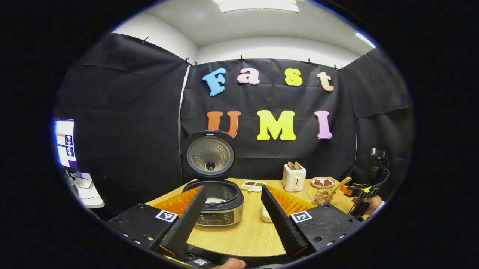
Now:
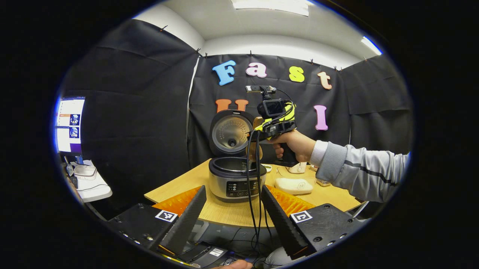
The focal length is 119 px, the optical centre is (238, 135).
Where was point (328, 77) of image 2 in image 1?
[328, 78]
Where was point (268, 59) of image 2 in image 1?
[261, 63]
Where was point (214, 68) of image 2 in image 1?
[204, 78]
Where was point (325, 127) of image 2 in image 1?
[329, 135]
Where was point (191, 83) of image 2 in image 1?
[181, 95]
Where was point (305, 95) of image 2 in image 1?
[305, 100]
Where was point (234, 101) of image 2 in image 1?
[226, 112]
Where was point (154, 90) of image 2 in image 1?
[142, 106]
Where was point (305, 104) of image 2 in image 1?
[305, 111]
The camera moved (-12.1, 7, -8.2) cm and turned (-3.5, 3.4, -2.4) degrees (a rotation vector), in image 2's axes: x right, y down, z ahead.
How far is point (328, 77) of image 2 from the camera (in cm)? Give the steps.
In image 1: (328, 78)
Lens distortion: too large to triangulate
Depth ≈ 92.3 cm
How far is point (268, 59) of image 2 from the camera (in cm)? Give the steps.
In image 1: (261, 63)
Lens distortion: too large to triangulate
Depth ≈ 104.0 cm
